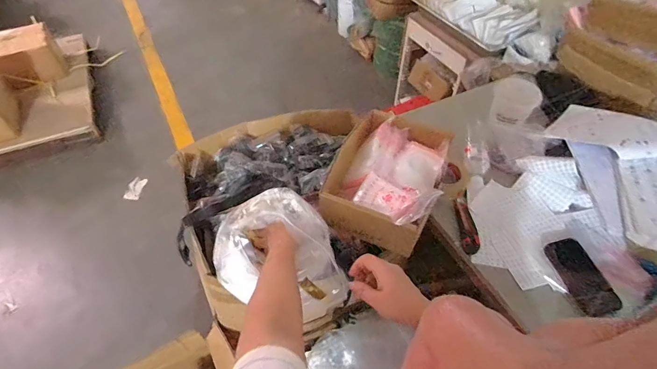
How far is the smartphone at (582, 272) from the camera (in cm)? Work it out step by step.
Opposite edges: (551, 242), (605, 315)
True size parallel to the image plane ≈ 19.4 cm
Size in the image = √((605 − 551)² + (315 − 242)²) = 91 px
Focal length ≈ 370 px
Distance from the camera = focal length × true size / size in the image = 370 × 19.4 / 91 = 78.9 cm
